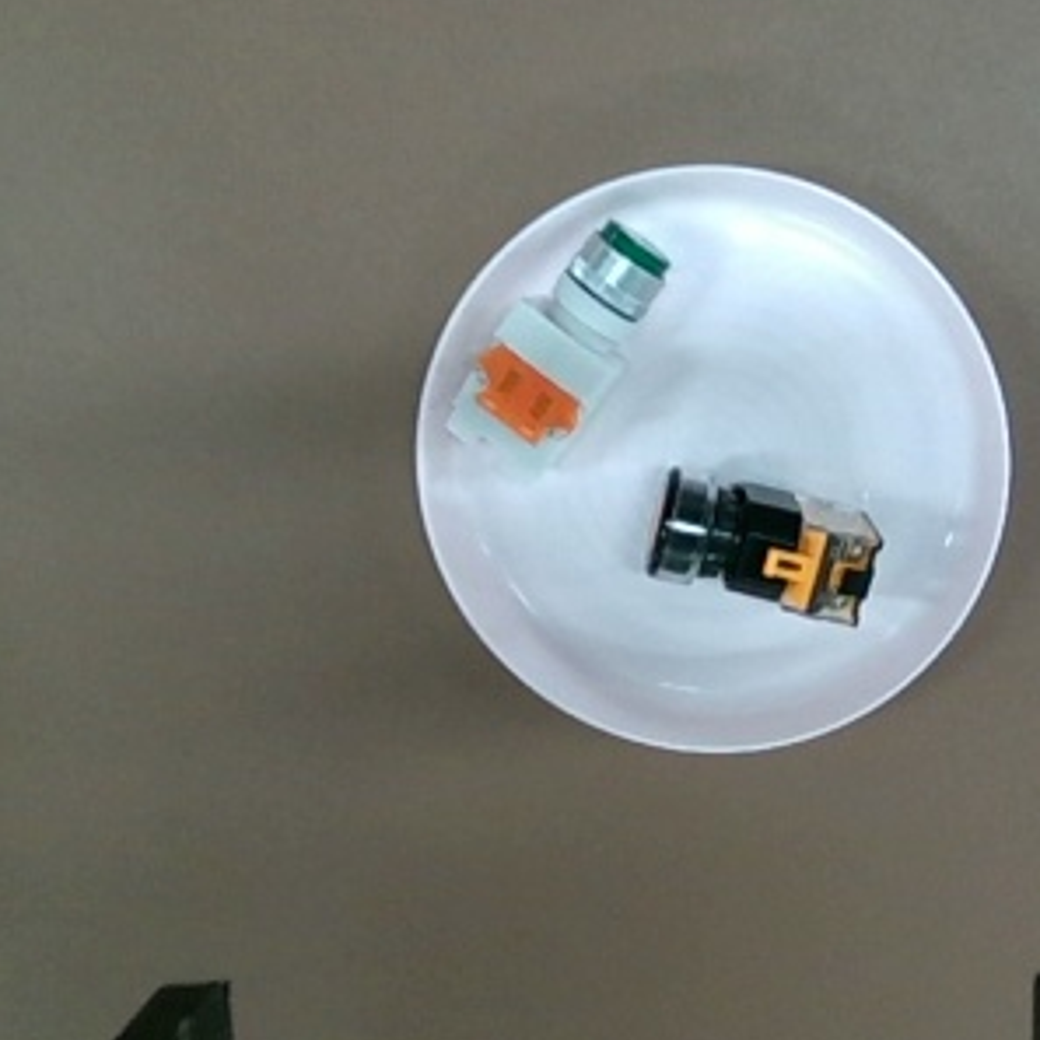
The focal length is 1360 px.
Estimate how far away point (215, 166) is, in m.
0.431
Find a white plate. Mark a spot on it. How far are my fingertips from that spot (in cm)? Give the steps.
Where the fingertips would meet: pixel (634, 1002), depth ≈ 16.4 cm
White plate: pixel (803, 355), depth ≈ 42.5 cm
Forward = object depth - fingertip depth = 42.5 - 16.4 = 26.1 cm
Right of the fingertips ≈ 3.6 cm
Down from the fingertips ≈ -10.8 cm
Straight-line distance = √(forward² + right² + down²) = √(26.1² + 3.6² + (-10.8)²) = 28.5 cm
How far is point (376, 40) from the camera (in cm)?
41.9
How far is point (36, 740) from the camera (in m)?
0.478
